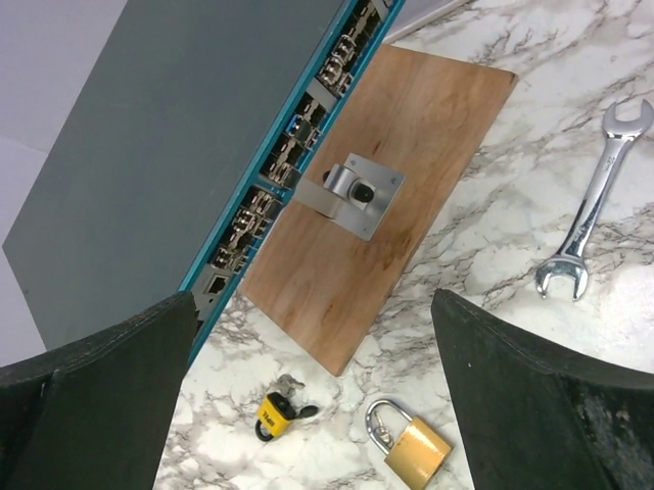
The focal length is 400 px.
**Which of the key @ x=291, y=386 or the point at x=518, y=470 is the shorter distance from the camera?**
point at x=518, y=470

**How far into the scene is the point at x=81, y=22, counting from the camera in cm?**
54.8

**In three-dimensional space, how far apart are the point at x=521, y=212 and the key @ x=291, y=386 in cm?**
37.4

**How much distance separates the camera from the point at x=573, y=83 in cm?**
45.7

